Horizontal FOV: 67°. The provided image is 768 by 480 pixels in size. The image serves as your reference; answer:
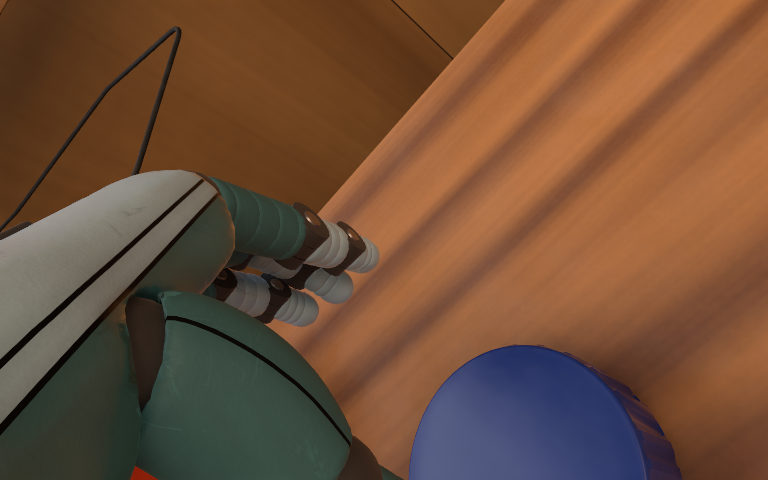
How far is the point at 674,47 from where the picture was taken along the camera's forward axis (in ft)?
0.716

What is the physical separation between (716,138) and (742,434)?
9.6 centimetres

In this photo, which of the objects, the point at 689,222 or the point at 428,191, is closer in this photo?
the point at 689,222

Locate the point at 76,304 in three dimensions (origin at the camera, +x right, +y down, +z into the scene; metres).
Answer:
(-0.037, 0.008, 0.068)

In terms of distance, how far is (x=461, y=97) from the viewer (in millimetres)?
291

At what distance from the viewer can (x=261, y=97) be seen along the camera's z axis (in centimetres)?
109.7

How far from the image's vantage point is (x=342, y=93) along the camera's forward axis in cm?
115.2

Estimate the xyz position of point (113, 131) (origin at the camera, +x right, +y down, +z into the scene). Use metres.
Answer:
(-0.489, -0.196, 1.039)

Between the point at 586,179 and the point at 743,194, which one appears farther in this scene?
the point at 586,179

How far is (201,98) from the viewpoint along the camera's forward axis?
3.471 ft

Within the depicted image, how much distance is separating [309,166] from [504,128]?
99.9 cm

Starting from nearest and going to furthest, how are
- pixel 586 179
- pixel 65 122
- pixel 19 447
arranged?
1. pixel 19 447
2. pixel 586 179
3. pixel 65 122

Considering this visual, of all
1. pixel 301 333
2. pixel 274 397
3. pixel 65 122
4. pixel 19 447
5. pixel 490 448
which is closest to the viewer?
pixel 19 447

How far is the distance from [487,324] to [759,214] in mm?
100

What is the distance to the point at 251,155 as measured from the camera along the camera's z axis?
1167mm

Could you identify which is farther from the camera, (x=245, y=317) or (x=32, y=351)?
(x=245, y=317)

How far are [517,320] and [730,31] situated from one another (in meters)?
0.129

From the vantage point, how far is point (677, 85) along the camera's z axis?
21.1 centimetres

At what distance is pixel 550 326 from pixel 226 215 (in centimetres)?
13.9

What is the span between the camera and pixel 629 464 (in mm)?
150

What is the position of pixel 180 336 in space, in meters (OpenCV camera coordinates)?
(-0.027, 0.013, 0.076)

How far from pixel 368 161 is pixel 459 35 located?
92.9cm

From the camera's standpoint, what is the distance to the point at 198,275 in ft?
0.318
